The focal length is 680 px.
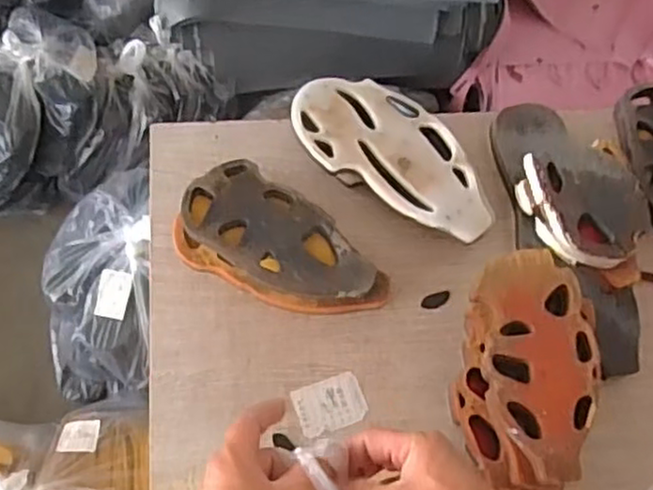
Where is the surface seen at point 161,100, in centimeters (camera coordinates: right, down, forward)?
(-35.6, -31.1, 144.8)

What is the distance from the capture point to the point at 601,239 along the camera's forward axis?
728 millimetres

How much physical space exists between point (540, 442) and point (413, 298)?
205mm

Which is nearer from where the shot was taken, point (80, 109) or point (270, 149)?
point (270, 149)

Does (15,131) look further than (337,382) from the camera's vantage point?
Yes

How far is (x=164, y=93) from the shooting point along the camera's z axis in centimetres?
145.5

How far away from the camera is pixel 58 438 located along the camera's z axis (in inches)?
43.71

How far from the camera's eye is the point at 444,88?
1.574 meters

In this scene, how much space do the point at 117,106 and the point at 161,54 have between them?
0.150m

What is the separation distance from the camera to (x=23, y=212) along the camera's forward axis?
5.035 feet

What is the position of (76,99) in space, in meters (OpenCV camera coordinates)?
(-0.504, -0.294, 1.344)

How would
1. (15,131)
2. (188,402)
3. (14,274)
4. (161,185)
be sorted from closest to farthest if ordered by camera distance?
(188,402) < (161,185) < (15,131) < (14,274)

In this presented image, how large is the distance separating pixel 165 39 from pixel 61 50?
21.4 centimetres

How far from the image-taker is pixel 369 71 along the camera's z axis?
1510mm

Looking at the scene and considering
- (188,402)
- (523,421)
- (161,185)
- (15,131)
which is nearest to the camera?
(523,421)

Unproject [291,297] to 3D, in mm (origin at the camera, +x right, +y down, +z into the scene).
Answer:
(-37, 55, 710)

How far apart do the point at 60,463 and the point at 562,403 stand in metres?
0.835

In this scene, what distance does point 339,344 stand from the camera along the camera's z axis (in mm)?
723

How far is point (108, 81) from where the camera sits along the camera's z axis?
144.0 centimetres

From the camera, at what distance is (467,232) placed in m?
0.741

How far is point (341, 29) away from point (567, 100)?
1.951 feet

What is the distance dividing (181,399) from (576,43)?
54.20 inches

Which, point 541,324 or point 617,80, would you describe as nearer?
point 541,324
